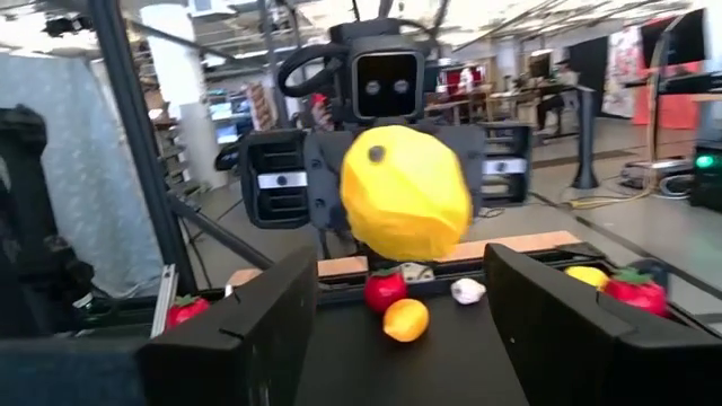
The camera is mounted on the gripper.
Input: open gripper how much for the yellow toy lemon at (404, 191)?
Output: Somewhere near 51 millimeters.
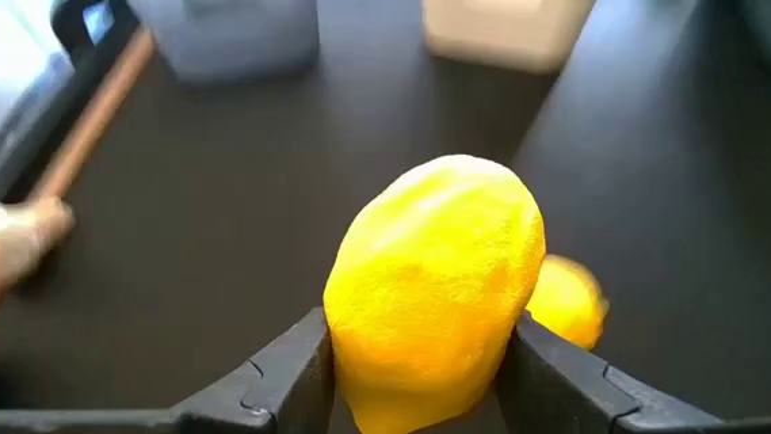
Input: open gripper how much for the yellow lemon at (434, 275)?
Output: Somewhere near 39 millimeters.
